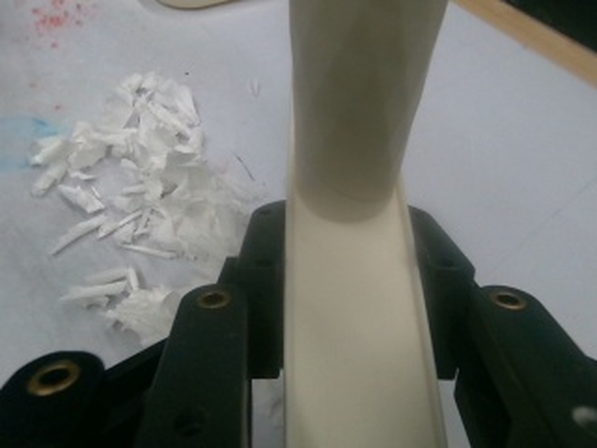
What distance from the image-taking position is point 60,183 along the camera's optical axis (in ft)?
0.710

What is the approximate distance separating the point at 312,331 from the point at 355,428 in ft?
0.062

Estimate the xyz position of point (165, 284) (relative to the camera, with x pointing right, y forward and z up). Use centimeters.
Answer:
(-6.2, 19.0, -2.8)

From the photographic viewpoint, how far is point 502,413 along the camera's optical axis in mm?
62

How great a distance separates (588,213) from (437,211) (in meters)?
0.099

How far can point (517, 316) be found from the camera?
0.068 meters

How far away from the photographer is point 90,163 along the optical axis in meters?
0.224

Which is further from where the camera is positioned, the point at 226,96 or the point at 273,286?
the point at 226,96

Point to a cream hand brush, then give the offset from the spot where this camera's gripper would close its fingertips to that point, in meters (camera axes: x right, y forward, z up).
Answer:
[359, 168], offset (0.002, -0.026, 0.020)

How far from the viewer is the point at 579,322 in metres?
0.201

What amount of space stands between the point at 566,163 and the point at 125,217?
278 millimetres

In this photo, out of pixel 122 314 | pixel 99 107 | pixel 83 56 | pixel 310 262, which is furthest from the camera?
pixel 83 56

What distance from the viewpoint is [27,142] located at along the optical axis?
23.2 cm

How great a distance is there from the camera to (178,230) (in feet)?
0.679

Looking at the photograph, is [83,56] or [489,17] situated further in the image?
[489,17]

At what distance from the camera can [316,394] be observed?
73 mm

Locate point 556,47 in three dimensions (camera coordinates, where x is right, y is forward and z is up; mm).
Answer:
(252, 388, 172)

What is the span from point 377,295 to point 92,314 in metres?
0.146
